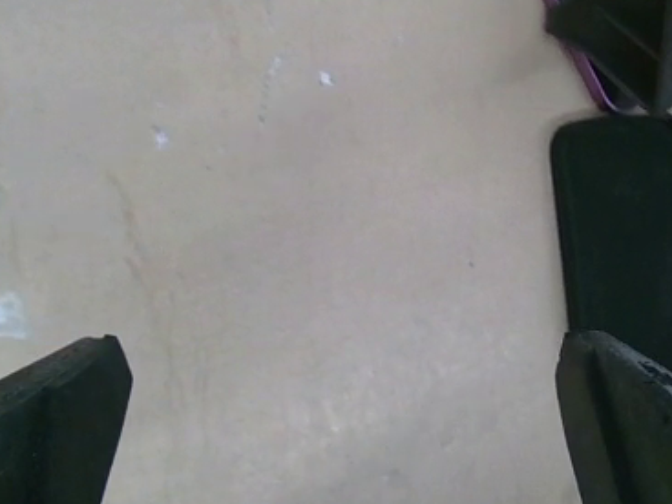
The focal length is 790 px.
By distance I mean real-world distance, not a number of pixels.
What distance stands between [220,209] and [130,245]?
3.6cm

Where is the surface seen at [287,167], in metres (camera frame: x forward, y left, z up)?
(0.316, 0.019, 0.034)

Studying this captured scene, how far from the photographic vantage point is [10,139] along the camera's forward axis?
0.930 feet

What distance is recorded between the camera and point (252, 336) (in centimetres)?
31.5

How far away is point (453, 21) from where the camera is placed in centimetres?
33.7

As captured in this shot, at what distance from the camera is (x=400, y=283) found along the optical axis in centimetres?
33.5

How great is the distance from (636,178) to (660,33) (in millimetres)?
94

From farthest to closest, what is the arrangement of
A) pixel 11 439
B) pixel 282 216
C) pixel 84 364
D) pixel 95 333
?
pixel 282 216 → pixel 95 333 → pixel 84 364 → pixel 11 439

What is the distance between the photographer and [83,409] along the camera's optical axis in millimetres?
130

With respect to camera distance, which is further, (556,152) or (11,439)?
(556,152)

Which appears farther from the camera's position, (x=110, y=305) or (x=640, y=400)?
(x=110, y=305)

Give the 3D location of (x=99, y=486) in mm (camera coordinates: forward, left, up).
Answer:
(139, 40, -40)

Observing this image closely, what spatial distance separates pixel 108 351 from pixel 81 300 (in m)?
0.159

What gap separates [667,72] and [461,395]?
0.525 feet

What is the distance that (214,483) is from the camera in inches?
12.31

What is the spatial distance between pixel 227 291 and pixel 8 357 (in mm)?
81

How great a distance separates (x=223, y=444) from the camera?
313mm

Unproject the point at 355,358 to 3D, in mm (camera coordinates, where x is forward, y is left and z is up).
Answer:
(329, -9, -44)

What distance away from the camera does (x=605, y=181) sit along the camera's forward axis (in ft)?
1.187

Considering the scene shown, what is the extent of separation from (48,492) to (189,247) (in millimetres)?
192

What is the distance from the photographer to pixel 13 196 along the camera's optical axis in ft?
0.933

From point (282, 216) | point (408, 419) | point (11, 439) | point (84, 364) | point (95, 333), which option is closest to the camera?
point (11, 439)

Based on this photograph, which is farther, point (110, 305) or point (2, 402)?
point (110, 305)
